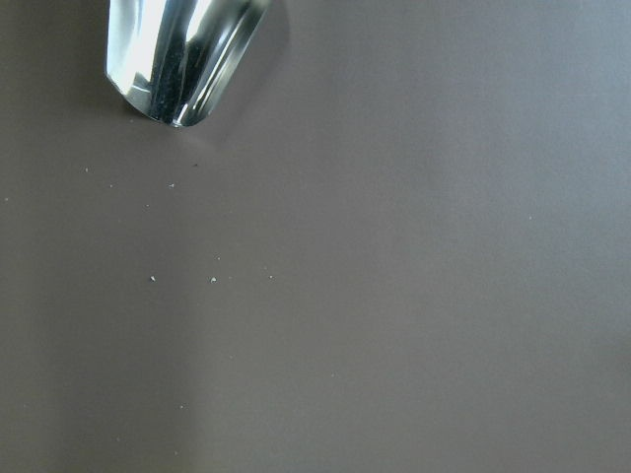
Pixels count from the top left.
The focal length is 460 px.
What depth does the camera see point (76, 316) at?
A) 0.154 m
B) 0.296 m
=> B
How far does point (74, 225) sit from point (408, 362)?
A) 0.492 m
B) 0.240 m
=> B
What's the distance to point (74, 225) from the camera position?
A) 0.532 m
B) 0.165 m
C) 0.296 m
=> C
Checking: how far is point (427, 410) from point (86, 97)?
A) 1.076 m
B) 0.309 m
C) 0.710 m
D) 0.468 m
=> B
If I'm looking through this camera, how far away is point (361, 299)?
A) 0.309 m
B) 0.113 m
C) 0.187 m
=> A
